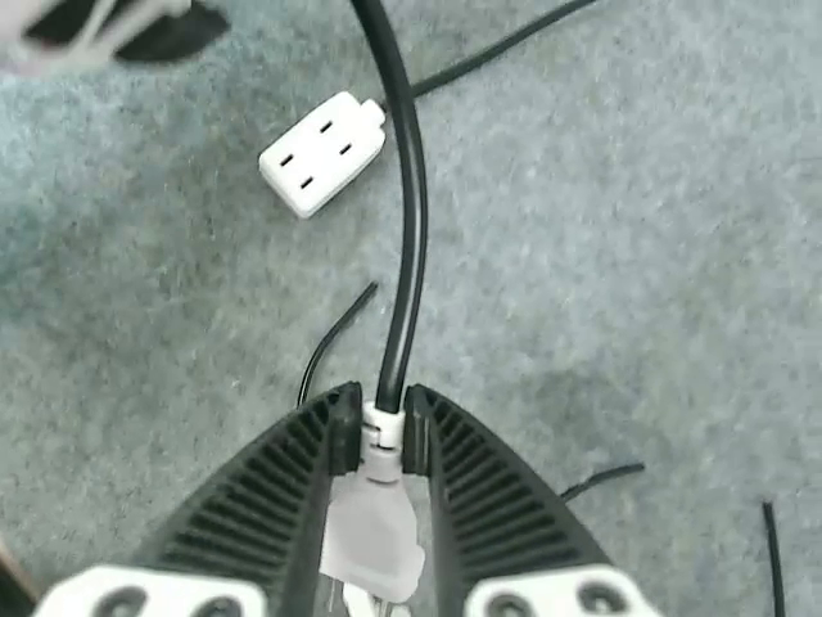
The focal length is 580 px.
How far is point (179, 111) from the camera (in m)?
0.26
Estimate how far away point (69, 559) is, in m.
0.25
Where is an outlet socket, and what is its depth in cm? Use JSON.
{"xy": [320, 152], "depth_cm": 25.5}
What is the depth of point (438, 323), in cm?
27.7
